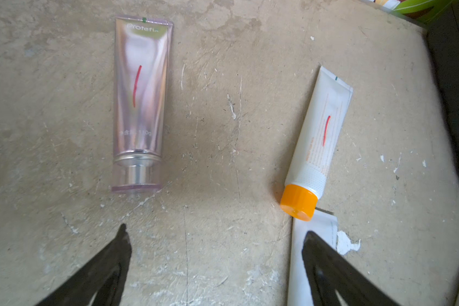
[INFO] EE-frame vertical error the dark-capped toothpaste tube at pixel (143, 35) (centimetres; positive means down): -9.3
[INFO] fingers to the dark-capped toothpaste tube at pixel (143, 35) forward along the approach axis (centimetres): 13.6
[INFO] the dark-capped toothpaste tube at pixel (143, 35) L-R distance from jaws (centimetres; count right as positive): -7.2
